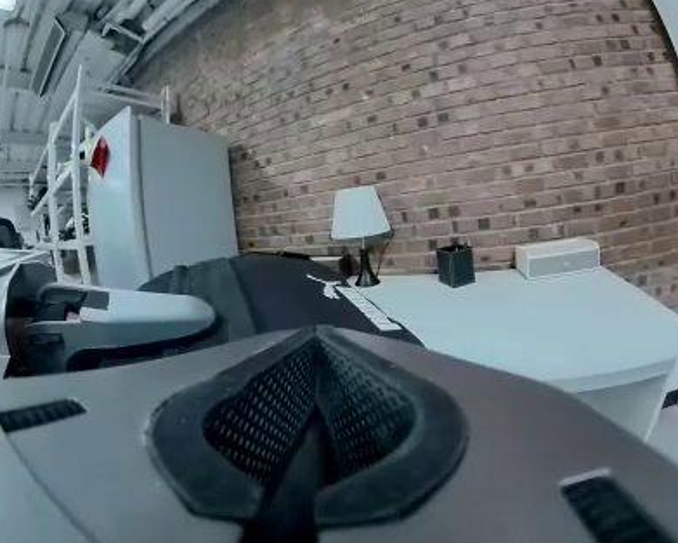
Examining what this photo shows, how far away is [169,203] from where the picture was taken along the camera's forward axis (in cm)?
92.4

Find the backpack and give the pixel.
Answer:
(264, 278)

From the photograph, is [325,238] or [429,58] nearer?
[429,58]

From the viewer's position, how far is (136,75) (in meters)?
1.52

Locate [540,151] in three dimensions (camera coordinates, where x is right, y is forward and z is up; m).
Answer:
(0.741, 0.762, 0.382)

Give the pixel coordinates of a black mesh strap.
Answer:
(304, 412)

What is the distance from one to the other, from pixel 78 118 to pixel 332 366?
1.74 metres

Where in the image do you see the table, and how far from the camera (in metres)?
(541, 323), 0.538 metres

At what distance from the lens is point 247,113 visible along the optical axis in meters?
1.17

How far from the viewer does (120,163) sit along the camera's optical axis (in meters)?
0.76

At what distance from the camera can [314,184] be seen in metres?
1.13

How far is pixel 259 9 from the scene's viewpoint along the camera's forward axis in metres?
0.95

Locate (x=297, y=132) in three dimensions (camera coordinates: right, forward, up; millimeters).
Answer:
(-191, 1090, 640)

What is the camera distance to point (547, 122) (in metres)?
0.72

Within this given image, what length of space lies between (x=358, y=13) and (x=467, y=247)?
1.11m

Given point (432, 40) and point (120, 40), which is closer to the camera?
point (432, 40)

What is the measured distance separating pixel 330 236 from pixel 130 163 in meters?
0.88

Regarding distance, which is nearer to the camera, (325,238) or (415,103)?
(415,103)

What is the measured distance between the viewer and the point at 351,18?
32.39 inches

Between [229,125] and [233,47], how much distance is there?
50.2 centimetres
